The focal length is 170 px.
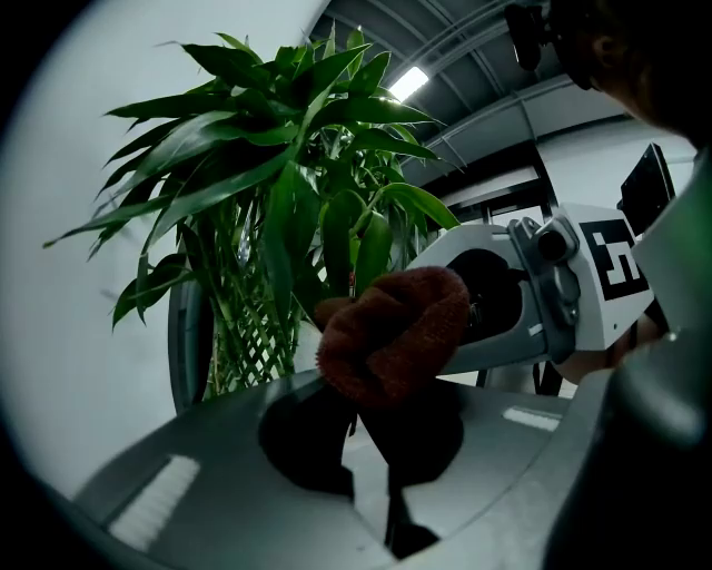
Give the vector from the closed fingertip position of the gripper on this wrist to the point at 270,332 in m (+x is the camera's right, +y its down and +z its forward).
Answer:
(-0.166, 0.040, 0.178)

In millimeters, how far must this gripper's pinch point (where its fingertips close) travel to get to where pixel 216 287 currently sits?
284

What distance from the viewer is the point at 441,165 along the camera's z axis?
1.840 meters

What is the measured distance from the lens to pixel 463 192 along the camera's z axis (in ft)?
6.829

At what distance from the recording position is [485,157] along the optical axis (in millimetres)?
1529

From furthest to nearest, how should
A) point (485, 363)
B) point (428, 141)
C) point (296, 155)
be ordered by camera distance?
point (428, 141) > point (296, 155) > point (485, 363)

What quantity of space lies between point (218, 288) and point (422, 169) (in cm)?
267.0

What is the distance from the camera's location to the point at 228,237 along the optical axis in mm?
213

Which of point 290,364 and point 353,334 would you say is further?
point 290,364

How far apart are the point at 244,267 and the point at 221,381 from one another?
0.818 ft

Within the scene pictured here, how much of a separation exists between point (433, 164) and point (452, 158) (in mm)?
266

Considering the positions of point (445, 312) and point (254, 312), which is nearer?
point (445, 312)

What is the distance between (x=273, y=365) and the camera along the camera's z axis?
305 millimetres

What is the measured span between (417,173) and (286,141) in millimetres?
2663

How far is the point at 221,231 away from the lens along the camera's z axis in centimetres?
20.7

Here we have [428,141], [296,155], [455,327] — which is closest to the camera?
[455,327]

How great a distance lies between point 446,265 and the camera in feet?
0.367

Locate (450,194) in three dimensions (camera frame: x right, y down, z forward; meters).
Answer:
(1.506, -1.408, 2.290)

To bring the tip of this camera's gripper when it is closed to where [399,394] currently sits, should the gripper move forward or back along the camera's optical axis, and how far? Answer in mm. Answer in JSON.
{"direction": "back", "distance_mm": 55}

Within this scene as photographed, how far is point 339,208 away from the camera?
170 mm

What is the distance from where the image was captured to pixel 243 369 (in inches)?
10.51

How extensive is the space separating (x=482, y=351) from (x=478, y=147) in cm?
247.3

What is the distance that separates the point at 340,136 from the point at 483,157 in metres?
2.448

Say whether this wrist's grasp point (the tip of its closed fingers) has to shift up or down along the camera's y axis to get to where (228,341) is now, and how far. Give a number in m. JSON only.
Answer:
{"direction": "down", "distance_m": 0.058}

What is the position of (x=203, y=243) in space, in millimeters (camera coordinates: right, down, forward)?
(-261, -67, 226)

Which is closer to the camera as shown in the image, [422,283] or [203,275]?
[422,283]

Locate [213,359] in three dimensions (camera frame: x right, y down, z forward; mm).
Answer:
(-314, 169, 285)
